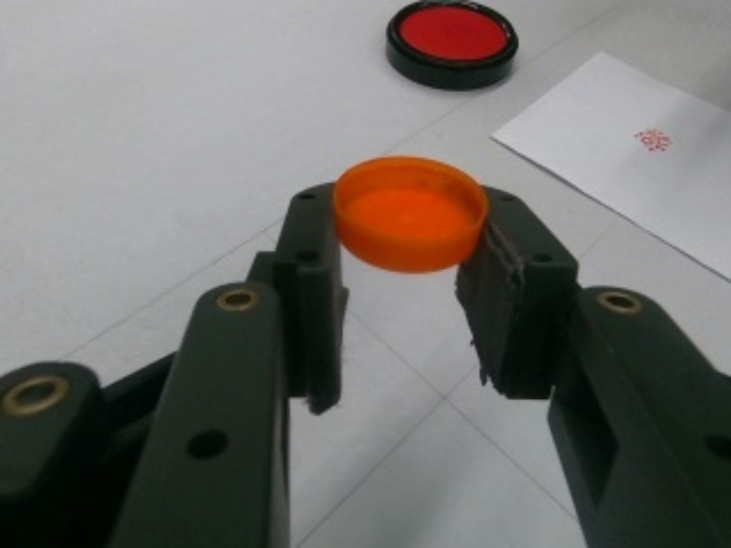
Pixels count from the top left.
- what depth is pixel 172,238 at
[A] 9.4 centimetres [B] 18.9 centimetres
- B
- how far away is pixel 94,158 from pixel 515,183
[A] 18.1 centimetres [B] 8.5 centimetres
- A
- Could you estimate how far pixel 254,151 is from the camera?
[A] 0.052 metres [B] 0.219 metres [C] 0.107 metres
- B
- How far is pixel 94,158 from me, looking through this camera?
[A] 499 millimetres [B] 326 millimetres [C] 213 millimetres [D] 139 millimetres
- C
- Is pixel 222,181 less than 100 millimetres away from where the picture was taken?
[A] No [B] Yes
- A
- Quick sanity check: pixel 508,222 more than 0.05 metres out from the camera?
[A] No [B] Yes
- B
